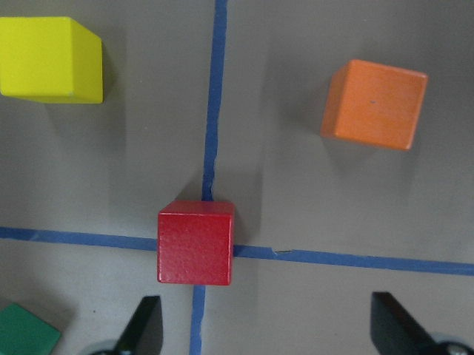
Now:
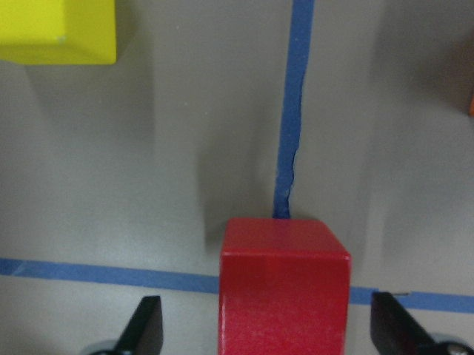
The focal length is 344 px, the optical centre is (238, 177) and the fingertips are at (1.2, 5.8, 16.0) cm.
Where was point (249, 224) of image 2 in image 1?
[184, 203]
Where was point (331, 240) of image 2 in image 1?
[228, 209]
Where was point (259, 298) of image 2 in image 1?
[180, 239]
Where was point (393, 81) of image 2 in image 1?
[273, 115]
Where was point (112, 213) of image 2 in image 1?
[98, 198]
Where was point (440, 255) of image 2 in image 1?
[309, 225]
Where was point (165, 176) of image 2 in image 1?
[132, 174]
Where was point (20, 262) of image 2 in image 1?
[35, 231]
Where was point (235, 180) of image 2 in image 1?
[177, 177]
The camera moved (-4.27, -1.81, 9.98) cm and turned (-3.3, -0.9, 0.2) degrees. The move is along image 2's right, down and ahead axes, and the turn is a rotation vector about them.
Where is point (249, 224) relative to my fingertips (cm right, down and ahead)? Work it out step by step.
Same point in image 1: (184, 203)
Lens distortion: small
With the camera's turn undone = (184, 203) rotated by (3.3, 0.9, -0.2) degrees = (190, 183)
Disparity in x = 190 - 249 = -59 px
Pixels from centre = 190 - 238 = -48 px
Depth = (focal length · move right - pixels from centre · move ahead) / disparity = (344 · (-4.27) - (-48) · 9.98) / (-59) = (-1468.88 - (-479.04)) / (-59) = -989.84 / (-59) = 16.8 cm
Right of the camera = (x - centre x) · depth / focal length = (249 - 238) · 16.8 / 344 = 0.5 cm
Down from the camera = (y - centre y) · depth / focal length = (224 - 177) · 16.8 / 344 = 2.3 cm
From the fingertips = (right, down, depth) - fingertips = (0.5, 2.3, 16.8) - (1.2, 5.8, 16.0) = (-0.7, -3.5, 0.8) cm
Would closing now pinch that exact spot? no
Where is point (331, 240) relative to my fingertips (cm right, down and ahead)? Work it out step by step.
Same point in image 1: (228, 209)
Lens distortion: small
With the camera's turn undone = (228, 209) rotated by (3.3, 0.9, -0.2) degrees = (234, 189)
Disparity in x = 234 - 331 = -97 px
Pixels from centre = 234 - 238 = -4 px
Depth = (focal length · move right - pixels from centre · move ahead) / disparity = (344 · (-4.27) - (-4) · 9.98) / (-97) = (-1468.88 - (-39.92)) / (-97) = -1428.96 / (-97) = 14.7 cm
Right of the camera = (x - centre x) · depth / focal length = (331 - 238) · 14.7 / 344 = 4.0 cm
Down from the camera = (y - centre y) · depth / focal length = (240 - 177) · 14.7 / 344 = 2.7 cm
From the fingertips = (right, down, depth) - fingertips = (4.0, 2.7, 14.7) - (1.2, 5.8, 16.0) = (2.8, -3.1, -1.3) cm
Would closing now pinch that exact spot? no
